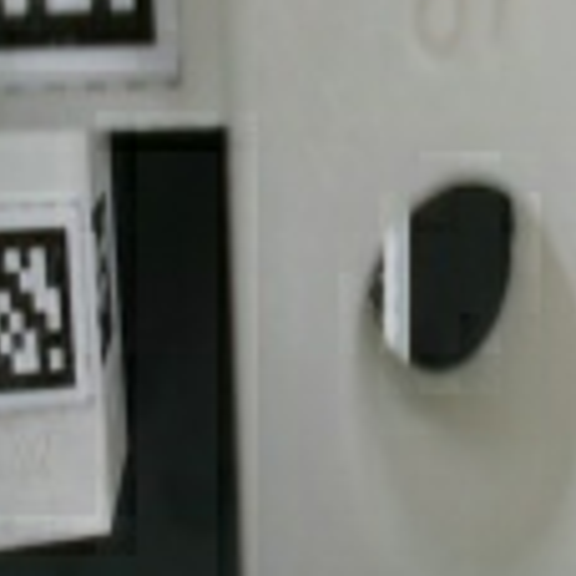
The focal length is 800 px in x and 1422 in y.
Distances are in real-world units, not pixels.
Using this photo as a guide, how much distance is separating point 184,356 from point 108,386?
0.026 metres

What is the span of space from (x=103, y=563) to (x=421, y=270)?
0.095 metres

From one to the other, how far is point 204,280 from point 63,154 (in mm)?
44

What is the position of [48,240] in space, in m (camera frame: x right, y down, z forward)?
(-0.050, -0.006, 0.177)

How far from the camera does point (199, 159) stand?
20.4 cm

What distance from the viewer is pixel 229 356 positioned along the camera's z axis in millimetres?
211

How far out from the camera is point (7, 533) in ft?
0.607

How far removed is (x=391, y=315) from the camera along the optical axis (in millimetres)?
205

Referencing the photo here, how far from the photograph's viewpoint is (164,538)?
218mm

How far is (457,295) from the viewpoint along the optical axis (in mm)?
206

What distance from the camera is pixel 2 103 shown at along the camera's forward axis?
4.10 inches

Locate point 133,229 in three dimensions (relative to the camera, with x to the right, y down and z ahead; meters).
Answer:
(-0.038, -0.008, 0.207)

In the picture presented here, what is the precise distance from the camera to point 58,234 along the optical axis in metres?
0.177

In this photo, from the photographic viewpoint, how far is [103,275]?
0.192 m

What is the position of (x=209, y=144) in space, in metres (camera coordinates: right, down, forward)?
(-0.019, -0.020, 0.203)
